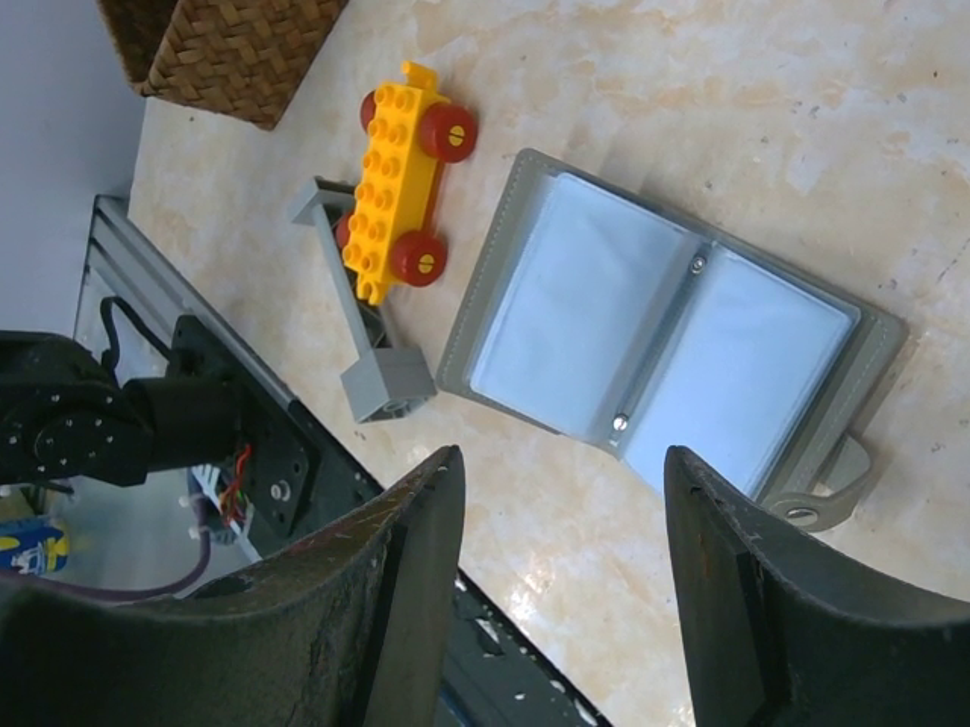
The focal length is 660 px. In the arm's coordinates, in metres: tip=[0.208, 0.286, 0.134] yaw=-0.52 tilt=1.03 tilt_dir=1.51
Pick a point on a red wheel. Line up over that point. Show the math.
Red wheel: at (446, 129)
Spot straight below the gripper: (744, 427)
Error right in the picture ≈ -0.145 m
Error up in the picture ≈ 0.136 m
Picture right, in the arm's axes = (cos(yaw), sin(yaw)) = (cos(-0.52), sin(-0.52)) = (0.868, -0.497)
Picture up, in the arm's axes = (-sin(yaw), cos(yaw)) = (0.497, 0.868)
Move = error right × picture right + error up × picture up = -0.145 × (0.868, -0.497) + 0.136 × (0.497, 0.868) = (-0.058, 0.190) m
Goal = tip + move = (0.208, 0.286) + (-0.058, 0.190) = (0.150, 0.476) m
Distance to move = √((-0.058)² + 0.190²) = 0.199 m
Lined up before the move (within 0.02 m)? 0.199 ≥ 0.02, so no
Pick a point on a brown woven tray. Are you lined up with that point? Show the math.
Brown woven tray: at (219, 53)
Spot straight below the gripper: (744, 427)
Error right in the picture ≈ -0.284 m
Error up in the picture ≈ 0.197 m
Picture right, in the arm's axes = (cos(yaw), sin(yaw)) = (cos(-0.52), sin(-0.52)) = (0.868, -0.497)
Picture up, in the arm's axes = (-sin(yaw), cos(yaw)) = (0.497, 0.868)
Move = error right × picture right + error up × picture up = -0.284 × (0.868, -0.497) + 0.197 × (0.497, 0.868) = (-0.149, 0.312) m
Goal = tip + move = (0.208, 0.286) + (-0.149, 0.312) = (0.059, 0.598) m
Distance to move = √((-0.149)² + 0.312²) = 0.346 m
Lined up (within 0.02 m)? 0.346 ≥ 0.02, so no
